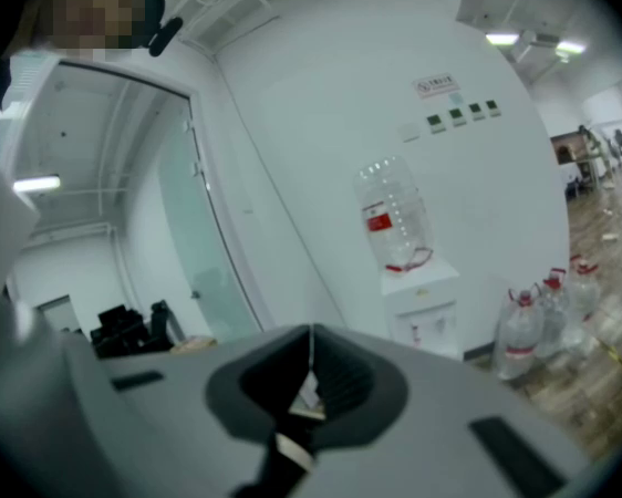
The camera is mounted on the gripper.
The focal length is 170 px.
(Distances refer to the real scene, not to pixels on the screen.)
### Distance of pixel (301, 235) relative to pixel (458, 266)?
The direct distance between pixel (458, 266) and pixel (301, 235) works out to 0.84m.

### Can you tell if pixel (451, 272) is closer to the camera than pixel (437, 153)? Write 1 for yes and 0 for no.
1

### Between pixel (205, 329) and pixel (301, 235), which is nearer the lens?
Comparing pixel (301, 235) and pixel (205, 329), the smaller distance from the camera belongs to pixel (301, 235).

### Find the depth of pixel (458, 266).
Relative to the camera, pixel (458, 266) sits at a depth of 0.67m.

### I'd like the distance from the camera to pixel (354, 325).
In camera coordinates, pixel (354, 325) has a depth of 0.95m.

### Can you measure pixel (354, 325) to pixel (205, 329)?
The distance of pixel (354, 325) from pixel (205, 329) is about 1.77m.

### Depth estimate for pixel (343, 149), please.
The camera sees pixel (343, 149) at a depth of 0.76m.

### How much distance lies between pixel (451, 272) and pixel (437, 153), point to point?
Pixel (451, 272) and pixel (437, 153) sit about 0.55m from each other.

